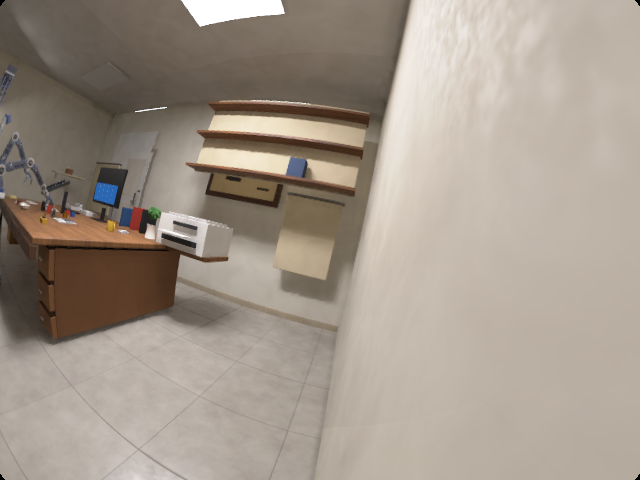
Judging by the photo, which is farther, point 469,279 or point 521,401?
point 469,279

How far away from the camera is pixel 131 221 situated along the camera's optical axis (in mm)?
2252

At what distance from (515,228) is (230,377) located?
6.158ft

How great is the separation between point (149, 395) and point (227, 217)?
2726mm

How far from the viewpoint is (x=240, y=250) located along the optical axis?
10.815ft

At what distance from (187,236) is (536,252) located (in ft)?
7.326

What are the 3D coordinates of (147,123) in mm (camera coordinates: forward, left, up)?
(3696, 3641, 2459)

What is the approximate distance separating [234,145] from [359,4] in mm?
2179

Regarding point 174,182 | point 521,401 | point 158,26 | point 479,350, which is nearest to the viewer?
point 521,401

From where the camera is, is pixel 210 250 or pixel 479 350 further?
pixel 210 250

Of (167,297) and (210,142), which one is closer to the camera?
(167,297)

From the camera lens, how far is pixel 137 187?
355.4 centimetres

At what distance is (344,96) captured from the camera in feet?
9.324

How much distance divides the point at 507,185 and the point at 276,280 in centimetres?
320.2

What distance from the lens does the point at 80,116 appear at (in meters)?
2.920

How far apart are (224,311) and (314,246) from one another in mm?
1436

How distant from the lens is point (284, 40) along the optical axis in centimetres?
191.4

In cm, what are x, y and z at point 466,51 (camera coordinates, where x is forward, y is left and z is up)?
(25.4, -24.3, 31.2)

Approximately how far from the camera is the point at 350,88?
8.625ft

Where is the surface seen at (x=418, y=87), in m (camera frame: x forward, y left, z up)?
(0.662, -0.342, 0.529)

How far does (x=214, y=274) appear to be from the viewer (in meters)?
3.329

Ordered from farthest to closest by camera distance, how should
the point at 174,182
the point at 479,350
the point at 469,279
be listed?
the point at 174,182 → the point at 469,279 → the point at 479,350

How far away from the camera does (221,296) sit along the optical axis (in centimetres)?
329.7
